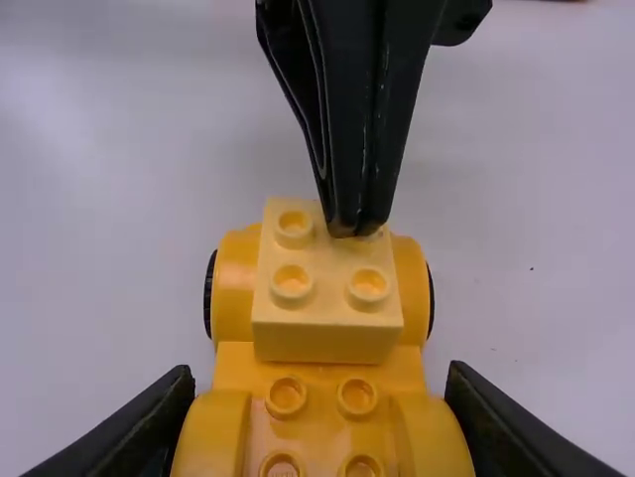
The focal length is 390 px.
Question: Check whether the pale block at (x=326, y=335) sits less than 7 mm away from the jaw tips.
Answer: No.

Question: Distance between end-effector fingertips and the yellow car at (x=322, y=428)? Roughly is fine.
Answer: 0.01 m.

